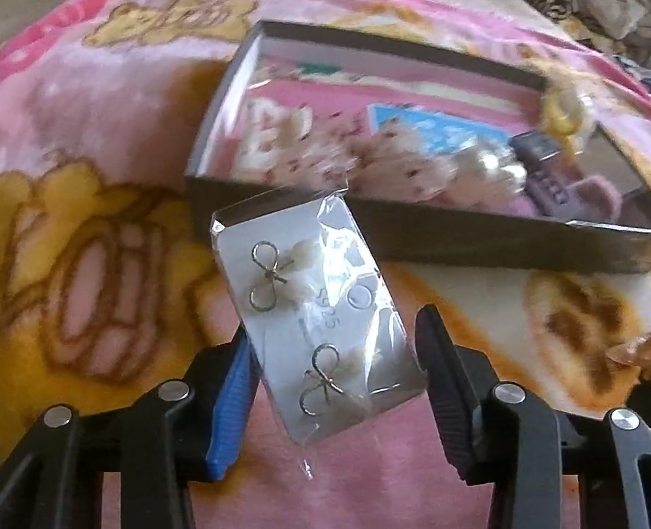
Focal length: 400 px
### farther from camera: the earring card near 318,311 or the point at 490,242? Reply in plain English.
Out of the earring card near 318,311 and the point at 490,242, the one further from the camera is the point at 490,242.

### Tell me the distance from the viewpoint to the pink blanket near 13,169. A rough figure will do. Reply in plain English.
The estimated depth of the pink blanket near 13,169 from the camera is 0.19 m.

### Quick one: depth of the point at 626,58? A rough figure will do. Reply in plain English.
From the viewpoint of this photo, the point at 626,58 is 1.22 m away.

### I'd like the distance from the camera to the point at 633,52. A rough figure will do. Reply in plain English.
The picture puts the point at 633,52 at a depth of 1.20 m.

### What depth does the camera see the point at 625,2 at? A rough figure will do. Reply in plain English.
From the look of it, the point at 625,2 is 1.05 m from the camera.

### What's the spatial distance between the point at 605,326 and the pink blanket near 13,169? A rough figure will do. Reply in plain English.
A string stretched from the point at 605,326 to the pink blanket near 13,169 would measure 0.36 m.

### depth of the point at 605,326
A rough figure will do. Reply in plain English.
The camera sees the point at 605,326 at a depth of 0.18 m.

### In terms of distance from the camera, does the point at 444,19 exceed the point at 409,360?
Yes.

